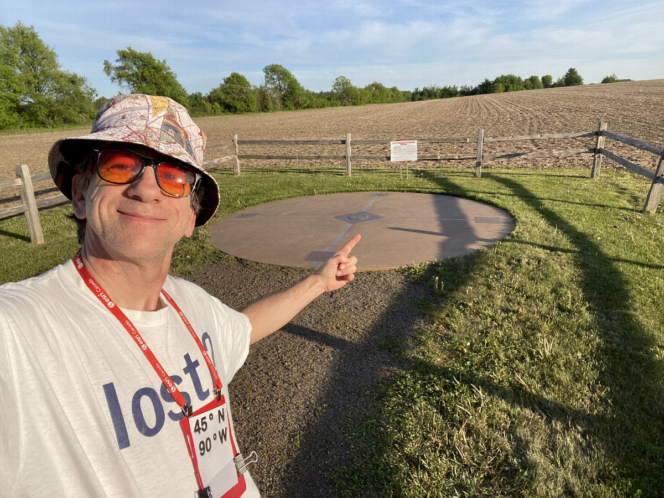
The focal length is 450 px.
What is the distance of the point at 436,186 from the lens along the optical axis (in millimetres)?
10391

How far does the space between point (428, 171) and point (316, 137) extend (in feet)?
65.2

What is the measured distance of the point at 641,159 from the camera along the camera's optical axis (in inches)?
567

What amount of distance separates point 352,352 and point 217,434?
2414 mm

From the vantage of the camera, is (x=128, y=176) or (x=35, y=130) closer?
(x=128, y=176)

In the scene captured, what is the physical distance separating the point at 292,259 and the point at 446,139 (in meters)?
8.84

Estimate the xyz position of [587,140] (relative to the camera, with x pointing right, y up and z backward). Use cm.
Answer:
(1245, 527, -2192)

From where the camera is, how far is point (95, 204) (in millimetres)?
1356

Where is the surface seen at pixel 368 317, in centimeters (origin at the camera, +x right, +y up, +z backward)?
(36, -67, -439)

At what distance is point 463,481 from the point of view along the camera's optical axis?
93.2 inches

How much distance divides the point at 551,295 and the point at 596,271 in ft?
3.46

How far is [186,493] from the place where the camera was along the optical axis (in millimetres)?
1265

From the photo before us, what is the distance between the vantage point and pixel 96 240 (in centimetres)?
136

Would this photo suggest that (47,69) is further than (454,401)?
Yes

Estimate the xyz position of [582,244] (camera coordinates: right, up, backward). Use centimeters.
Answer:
(335, 6, -602)

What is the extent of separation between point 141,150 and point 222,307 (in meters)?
0.73

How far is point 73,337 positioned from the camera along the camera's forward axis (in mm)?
1120

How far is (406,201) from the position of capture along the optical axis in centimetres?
901

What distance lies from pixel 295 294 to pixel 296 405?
4.41ft

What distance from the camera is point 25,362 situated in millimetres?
1019

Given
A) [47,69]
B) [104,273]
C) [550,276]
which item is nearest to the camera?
[104,273]

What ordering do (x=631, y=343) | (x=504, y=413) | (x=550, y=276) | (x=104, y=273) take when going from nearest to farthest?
(x=104, y=273) < (x=504, y=413) < (x=631, y=343) < (x=550, y=276)

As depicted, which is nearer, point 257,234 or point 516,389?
point 516,389
